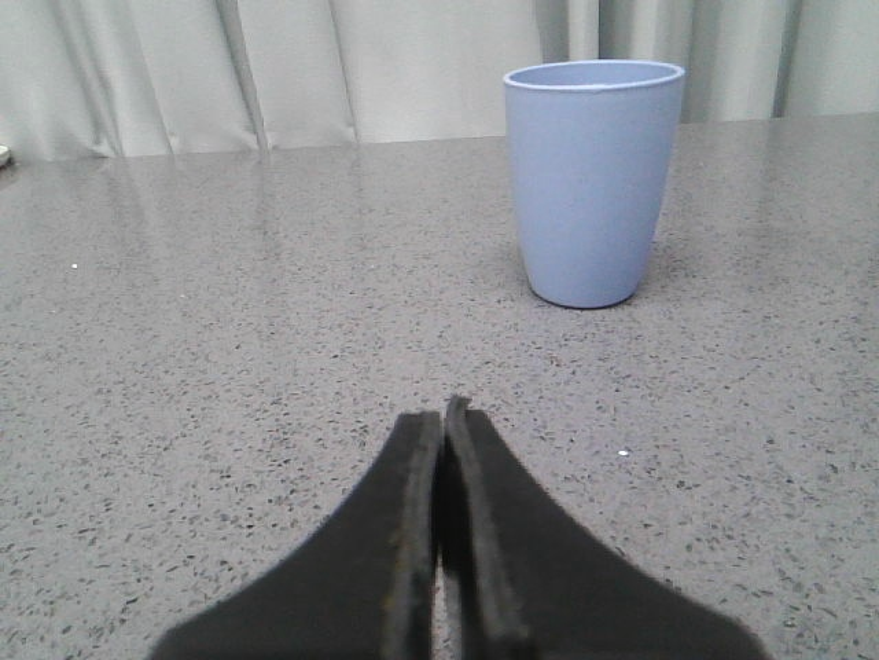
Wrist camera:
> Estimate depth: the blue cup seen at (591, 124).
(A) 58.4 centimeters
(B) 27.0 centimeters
(B)
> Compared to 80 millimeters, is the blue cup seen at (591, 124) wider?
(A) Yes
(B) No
(B)
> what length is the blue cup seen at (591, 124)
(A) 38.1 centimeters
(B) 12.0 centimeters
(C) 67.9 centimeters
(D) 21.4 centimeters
(B)
